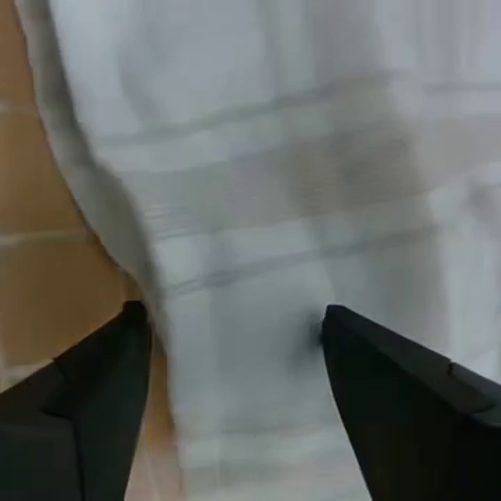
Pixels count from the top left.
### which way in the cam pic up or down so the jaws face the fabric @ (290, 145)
Up

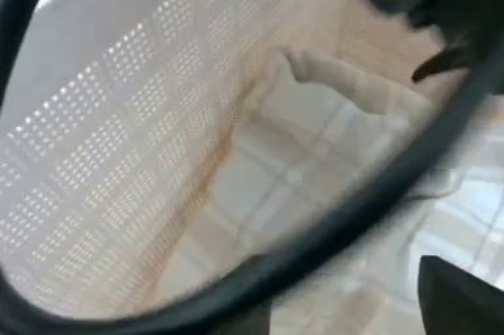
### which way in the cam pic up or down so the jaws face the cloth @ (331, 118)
Up

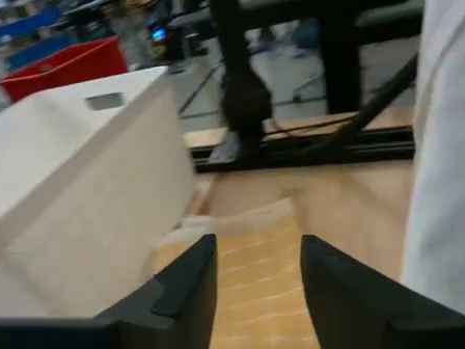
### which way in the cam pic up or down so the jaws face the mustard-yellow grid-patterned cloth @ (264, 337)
Down

